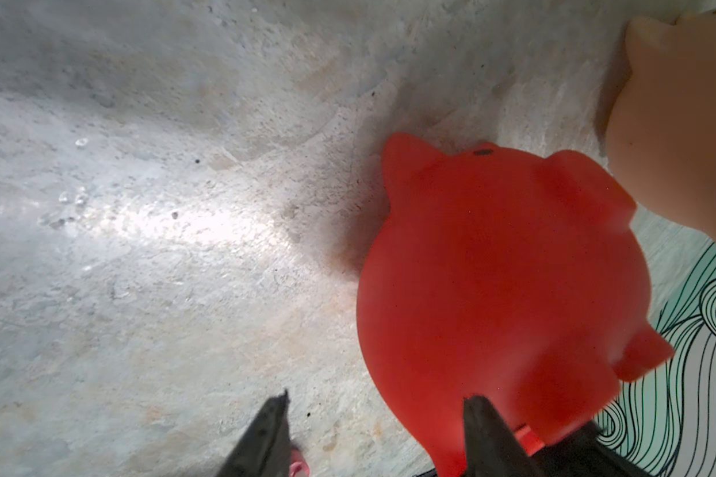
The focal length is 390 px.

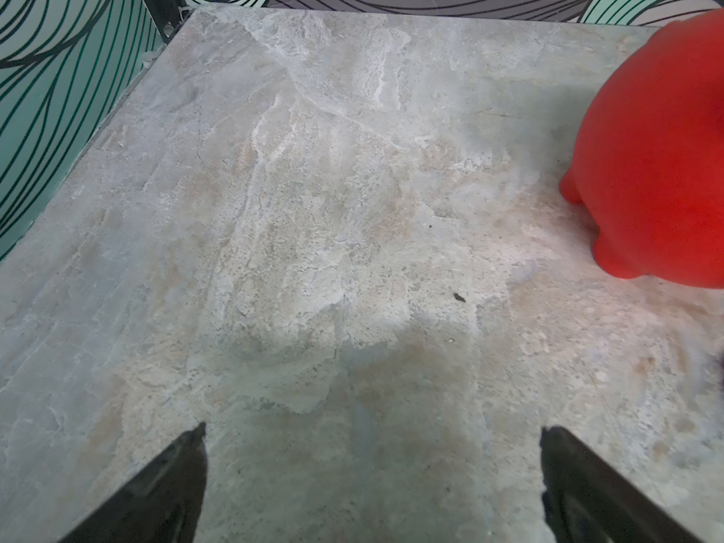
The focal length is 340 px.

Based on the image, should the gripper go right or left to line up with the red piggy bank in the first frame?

right

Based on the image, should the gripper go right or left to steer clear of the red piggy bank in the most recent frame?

left

